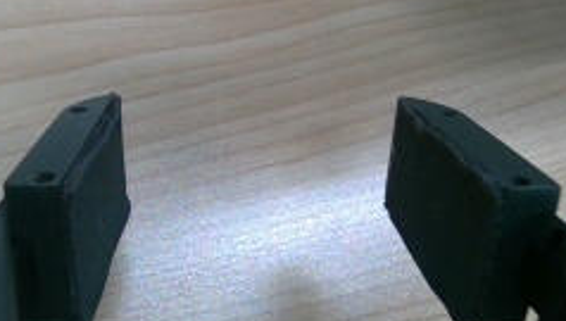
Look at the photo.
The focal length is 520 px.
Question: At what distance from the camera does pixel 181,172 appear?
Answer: Around 12.8 cm.

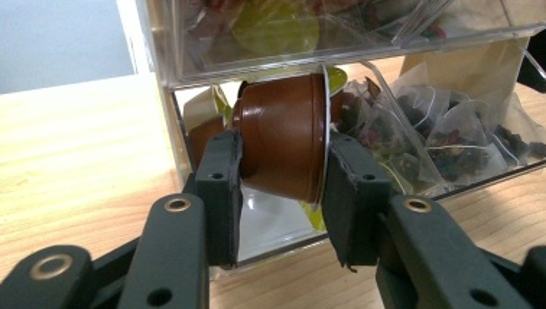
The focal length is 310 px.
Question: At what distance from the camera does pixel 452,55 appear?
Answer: Around 27.5 cm.

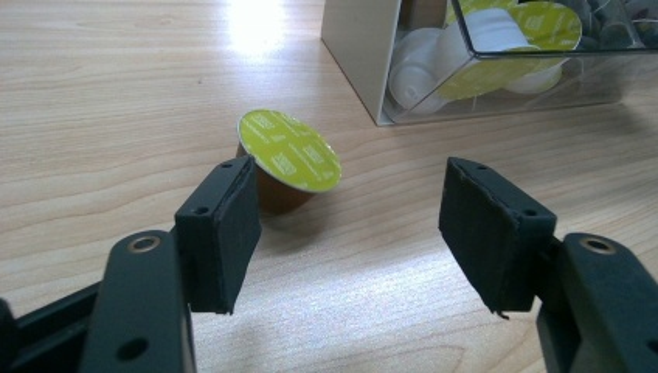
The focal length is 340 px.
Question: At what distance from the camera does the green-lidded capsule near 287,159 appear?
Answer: Around 14.5 cm.

